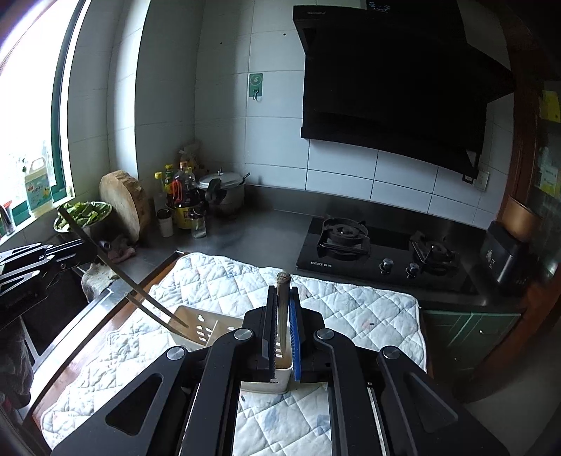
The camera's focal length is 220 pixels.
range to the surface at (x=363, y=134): 79.9 centimetres.
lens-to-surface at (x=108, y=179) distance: 63.5 centimetres.
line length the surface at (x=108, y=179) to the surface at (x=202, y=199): 42.7 centimetres.
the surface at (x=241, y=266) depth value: 64.4 centimetres.
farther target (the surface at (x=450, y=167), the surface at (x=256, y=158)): The surface at (x=256, y=158).
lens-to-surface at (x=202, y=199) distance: 87.4 centimetres.
